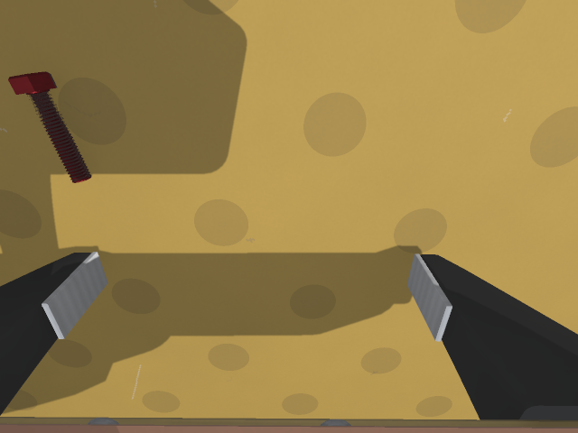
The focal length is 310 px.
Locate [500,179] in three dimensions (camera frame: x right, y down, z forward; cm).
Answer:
(6.1, -1.1, 8.9)

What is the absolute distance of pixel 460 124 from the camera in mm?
81

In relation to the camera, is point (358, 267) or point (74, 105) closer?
point (74, 105)

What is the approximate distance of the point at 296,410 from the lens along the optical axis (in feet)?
0.47

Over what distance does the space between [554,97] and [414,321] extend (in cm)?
8.2

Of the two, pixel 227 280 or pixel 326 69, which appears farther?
pixel 227 280

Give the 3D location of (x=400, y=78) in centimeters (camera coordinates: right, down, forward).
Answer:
(2.7, -3.4, 7.6)

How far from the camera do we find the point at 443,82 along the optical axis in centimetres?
7.6

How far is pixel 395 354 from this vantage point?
125 mm

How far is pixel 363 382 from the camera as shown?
0.13 metres

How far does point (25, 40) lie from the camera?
0.07 meters

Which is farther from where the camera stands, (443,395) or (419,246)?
(443,395)

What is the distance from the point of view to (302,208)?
0.303ft

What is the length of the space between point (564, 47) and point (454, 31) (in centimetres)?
2.7

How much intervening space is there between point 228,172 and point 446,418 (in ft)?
0.51

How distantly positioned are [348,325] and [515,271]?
0.198ft

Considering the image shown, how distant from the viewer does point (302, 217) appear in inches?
3.70
